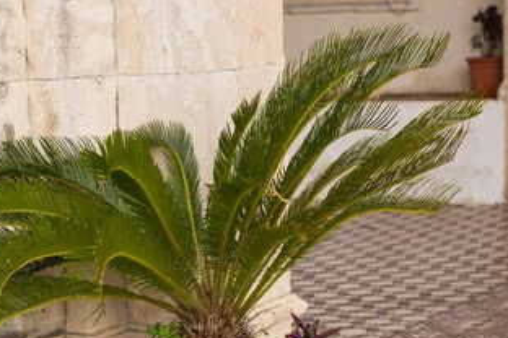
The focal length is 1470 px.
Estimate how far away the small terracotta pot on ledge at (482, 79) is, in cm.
1128.9
